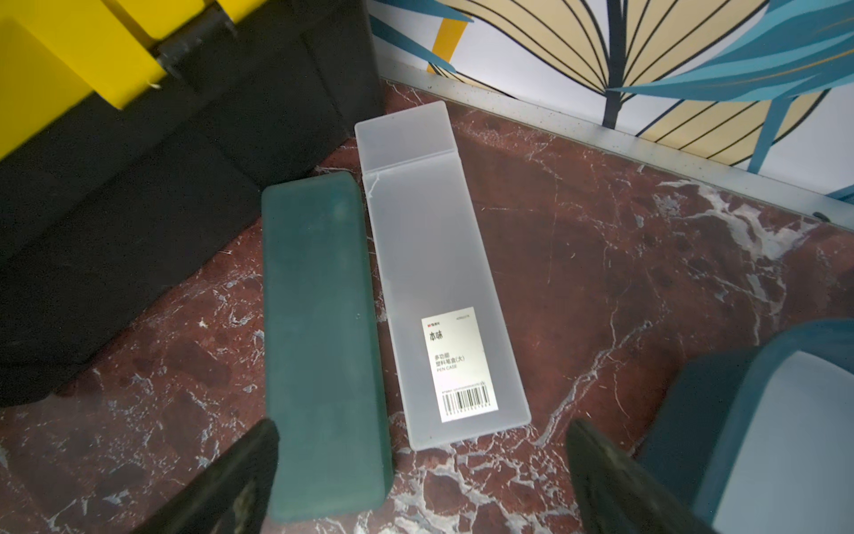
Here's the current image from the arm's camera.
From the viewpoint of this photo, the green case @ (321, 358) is 17.6 centimetres away.
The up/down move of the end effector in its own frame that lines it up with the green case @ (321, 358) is 3.8 centimetres down.
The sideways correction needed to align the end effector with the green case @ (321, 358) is 5.8 centimetres left.
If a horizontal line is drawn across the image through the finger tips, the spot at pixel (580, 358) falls above it.
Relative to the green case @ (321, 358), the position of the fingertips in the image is lower.
